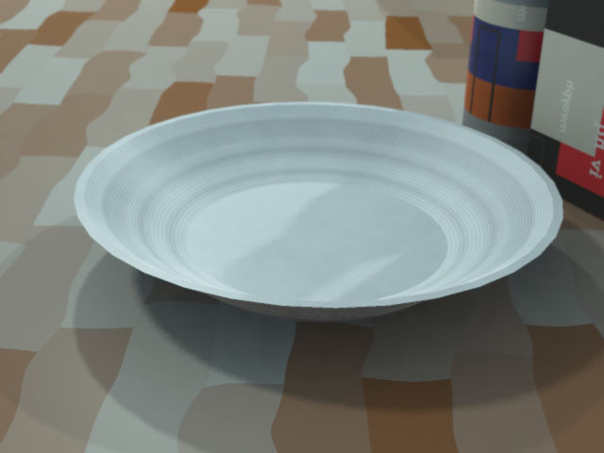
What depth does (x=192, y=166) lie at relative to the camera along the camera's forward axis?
1.147 feet

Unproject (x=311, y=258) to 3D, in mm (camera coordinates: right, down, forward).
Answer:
(3, 10, 306)

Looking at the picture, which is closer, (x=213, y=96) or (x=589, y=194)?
(x=589, y=194)

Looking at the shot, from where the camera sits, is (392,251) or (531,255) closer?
(531,255)

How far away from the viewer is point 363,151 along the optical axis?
367 millimetres

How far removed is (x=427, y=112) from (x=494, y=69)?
0.216 ft

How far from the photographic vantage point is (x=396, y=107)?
45.0cm

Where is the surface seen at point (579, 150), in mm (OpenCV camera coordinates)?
(102, -28, 346)

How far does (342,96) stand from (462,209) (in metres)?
0.148

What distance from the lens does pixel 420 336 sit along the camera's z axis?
0.274m

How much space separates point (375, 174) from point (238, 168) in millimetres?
52

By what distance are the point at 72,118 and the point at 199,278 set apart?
0.172 meters

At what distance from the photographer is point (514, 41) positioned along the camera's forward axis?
0.372 metres

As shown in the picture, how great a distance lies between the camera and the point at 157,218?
1.044 feet

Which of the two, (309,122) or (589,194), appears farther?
(309,122)

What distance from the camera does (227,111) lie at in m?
0.370

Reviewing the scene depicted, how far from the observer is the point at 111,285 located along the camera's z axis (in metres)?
0.296
